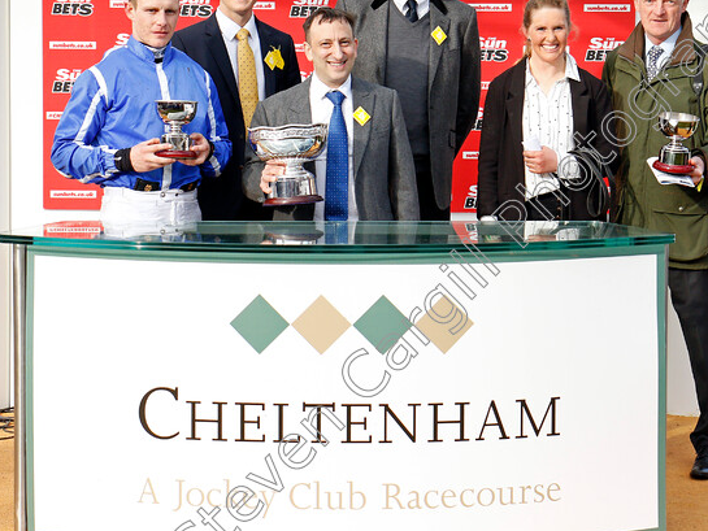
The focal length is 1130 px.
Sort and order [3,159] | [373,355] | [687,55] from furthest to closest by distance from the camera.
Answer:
[3,159]
[687,55]
[373,355]

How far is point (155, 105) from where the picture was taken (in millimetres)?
4556

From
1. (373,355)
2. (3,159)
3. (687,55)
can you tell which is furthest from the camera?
(3,159)

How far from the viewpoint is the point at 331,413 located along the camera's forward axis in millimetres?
3511

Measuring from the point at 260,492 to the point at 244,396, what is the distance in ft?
0.99

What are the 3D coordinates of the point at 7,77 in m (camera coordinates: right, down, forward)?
(-1.89, -1.03, 6.12)

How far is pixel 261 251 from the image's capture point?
3504 millimetres

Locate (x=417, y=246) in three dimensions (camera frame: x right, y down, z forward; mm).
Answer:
(200, -61, 3533)

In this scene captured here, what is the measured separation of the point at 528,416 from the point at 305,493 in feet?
2.45

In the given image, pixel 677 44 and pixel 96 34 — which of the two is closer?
pixel 677 44

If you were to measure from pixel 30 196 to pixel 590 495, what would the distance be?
3792 mm

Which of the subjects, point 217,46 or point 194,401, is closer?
point 194,401

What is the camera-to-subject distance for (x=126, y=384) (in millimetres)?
3580

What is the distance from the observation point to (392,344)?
3.51 m

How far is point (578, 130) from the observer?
476 cm

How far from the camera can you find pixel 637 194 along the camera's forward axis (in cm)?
489

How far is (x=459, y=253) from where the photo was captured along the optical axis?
3.51m

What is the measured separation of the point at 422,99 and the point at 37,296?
211 centimetres

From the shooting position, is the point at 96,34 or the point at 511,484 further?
the point at 96,34

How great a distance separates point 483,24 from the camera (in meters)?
6.24

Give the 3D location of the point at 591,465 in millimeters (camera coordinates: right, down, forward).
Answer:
(774, 651, 3670)

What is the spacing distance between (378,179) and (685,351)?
8.16 ft

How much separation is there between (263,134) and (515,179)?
3.79 ft
